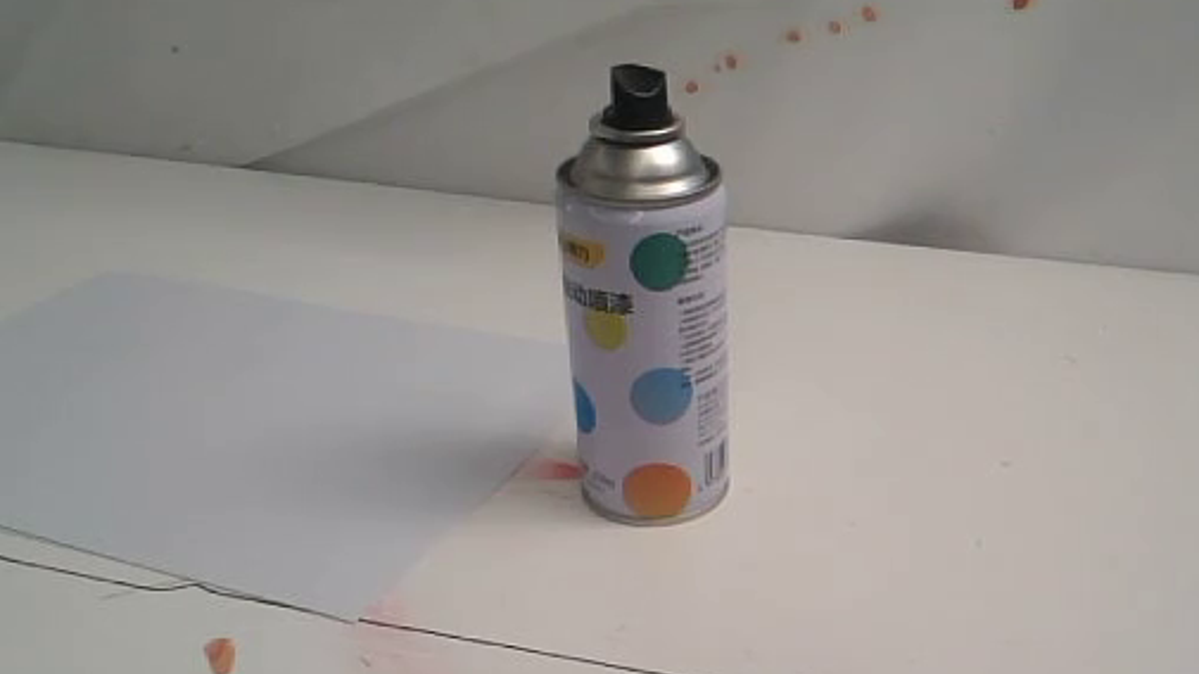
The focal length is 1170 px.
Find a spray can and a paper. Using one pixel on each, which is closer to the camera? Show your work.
Spray can: pixel (639, 195), depth ≈ 38.9 cm
Paper: pixel (252, 444), depth ≈ 50.9 cm
Comparison: 38.9 < 50.9
Closer to the camera: spray can
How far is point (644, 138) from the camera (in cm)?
38.7
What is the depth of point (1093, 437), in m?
0.53
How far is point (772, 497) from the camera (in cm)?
48.3
